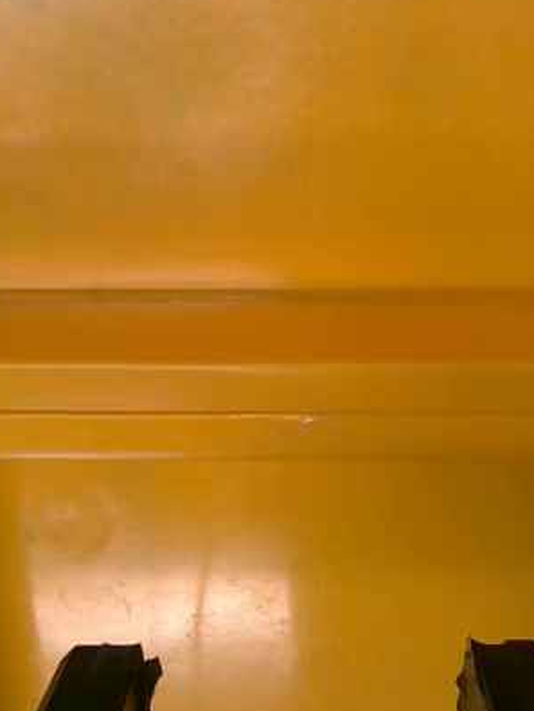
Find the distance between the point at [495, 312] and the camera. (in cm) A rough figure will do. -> about 23 cm
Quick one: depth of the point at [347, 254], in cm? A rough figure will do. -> about 25 cm
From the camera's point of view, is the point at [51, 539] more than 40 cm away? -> no
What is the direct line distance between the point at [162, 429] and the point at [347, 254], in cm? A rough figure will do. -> about 9 cm
